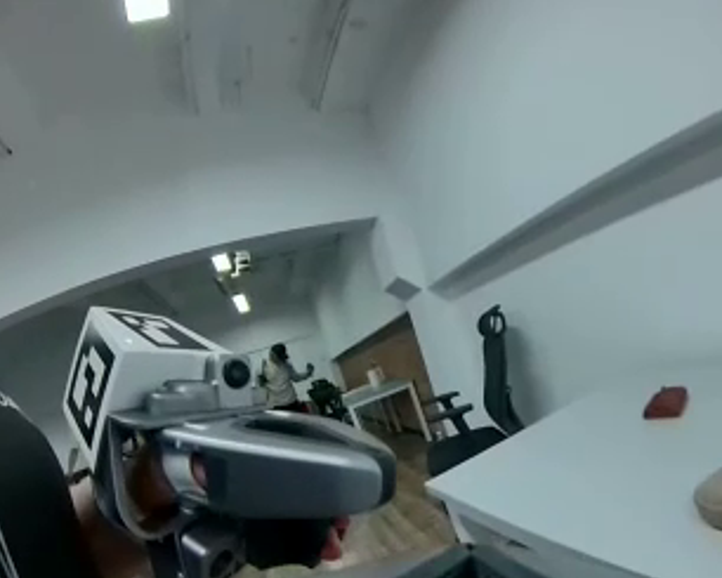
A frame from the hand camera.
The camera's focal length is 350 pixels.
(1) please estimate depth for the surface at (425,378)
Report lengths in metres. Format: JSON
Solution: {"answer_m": 3.6}
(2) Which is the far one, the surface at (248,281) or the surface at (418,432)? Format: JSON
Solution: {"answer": "surface at (248,281)"}
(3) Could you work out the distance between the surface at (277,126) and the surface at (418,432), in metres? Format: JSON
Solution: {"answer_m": 3.7}
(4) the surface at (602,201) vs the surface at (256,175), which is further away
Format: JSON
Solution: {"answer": "surface at (256,175)"}
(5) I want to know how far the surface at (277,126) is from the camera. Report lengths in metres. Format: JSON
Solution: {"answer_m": 2.9}
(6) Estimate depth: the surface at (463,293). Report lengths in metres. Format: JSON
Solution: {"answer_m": 2.5}
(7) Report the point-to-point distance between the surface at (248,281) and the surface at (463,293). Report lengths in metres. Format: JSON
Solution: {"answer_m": 4.7}
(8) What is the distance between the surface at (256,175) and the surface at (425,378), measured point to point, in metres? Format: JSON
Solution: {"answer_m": 2.4}
